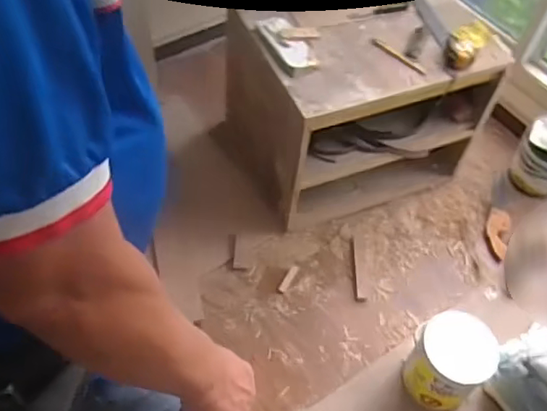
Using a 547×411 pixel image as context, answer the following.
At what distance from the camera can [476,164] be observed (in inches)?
74.49

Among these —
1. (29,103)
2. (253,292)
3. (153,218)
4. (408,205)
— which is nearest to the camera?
(29,103)

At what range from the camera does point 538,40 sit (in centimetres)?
184.9

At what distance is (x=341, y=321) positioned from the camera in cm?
151.4

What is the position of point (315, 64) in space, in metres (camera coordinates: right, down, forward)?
(0.101, -0.342, 1.400)

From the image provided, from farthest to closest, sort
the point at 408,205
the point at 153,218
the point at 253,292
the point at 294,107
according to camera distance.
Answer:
the point at 408,205 → the point at 253,292 → the point at 294,107 → the point at 153,218

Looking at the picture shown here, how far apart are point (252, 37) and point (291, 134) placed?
0.27 m

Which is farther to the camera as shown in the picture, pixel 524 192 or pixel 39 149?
pixel 524 192

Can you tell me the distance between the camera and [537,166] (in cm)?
171.9

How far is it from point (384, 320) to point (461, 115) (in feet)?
2.02

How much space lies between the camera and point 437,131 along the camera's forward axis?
1.68 meters

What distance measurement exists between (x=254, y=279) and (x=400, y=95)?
0.62 metres

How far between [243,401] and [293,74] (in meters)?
0.92

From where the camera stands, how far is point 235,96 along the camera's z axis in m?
1.74

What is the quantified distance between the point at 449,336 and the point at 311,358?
358mm

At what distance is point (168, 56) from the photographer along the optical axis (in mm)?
1835

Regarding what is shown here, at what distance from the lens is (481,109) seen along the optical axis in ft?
5.34

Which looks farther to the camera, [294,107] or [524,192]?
[524,192]

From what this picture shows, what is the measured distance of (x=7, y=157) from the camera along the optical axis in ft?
0.94

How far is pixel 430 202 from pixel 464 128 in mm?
239

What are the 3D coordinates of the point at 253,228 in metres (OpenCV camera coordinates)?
(-0.056, 0.064, 1.625)

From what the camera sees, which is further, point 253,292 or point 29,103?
point 253,292

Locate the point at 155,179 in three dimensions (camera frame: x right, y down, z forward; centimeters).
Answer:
(-11.8, -2.7, 58.2)
